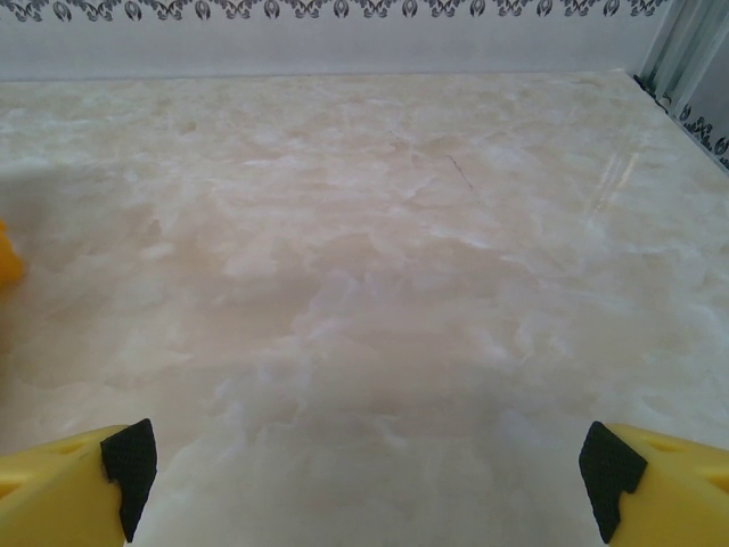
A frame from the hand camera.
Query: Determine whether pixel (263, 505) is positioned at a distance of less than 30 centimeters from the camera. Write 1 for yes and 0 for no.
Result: 1
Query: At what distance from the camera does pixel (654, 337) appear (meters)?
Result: 0.210
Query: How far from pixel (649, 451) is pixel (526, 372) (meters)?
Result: 0.125
